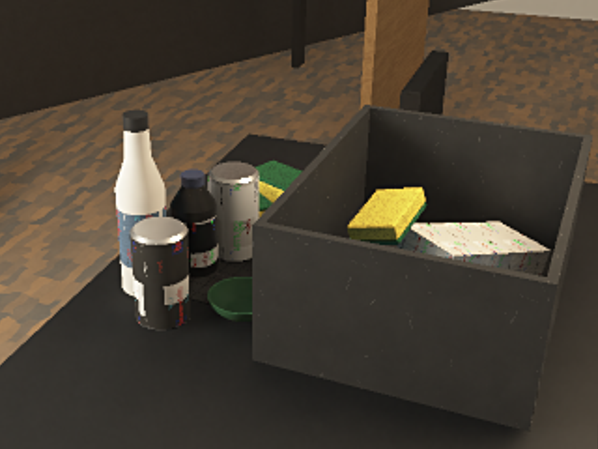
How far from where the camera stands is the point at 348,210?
3.992ft

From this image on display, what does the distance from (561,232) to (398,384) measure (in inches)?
8.86

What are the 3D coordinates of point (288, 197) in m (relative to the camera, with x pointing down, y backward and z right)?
(-0.030, -0.963, -0.011)

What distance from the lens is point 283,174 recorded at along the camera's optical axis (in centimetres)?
133.6

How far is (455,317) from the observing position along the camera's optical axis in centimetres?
86.4

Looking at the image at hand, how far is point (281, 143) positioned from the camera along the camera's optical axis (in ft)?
5.125

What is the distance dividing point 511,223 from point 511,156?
9.8cm

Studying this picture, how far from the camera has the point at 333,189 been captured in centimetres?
112.7

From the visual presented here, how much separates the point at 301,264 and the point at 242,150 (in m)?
0.657

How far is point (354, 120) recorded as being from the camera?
118.0 cm

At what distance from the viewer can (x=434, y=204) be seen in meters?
1.254

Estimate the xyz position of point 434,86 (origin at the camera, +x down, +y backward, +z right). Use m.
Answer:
(-0.373, -2.421, 0.366)

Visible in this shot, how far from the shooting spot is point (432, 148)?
121.9 centimetres

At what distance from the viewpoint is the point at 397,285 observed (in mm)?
872

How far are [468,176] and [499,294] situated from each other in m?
0.406

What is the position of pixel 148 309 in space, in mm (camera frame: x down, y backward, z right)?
(99, -1011, -175)
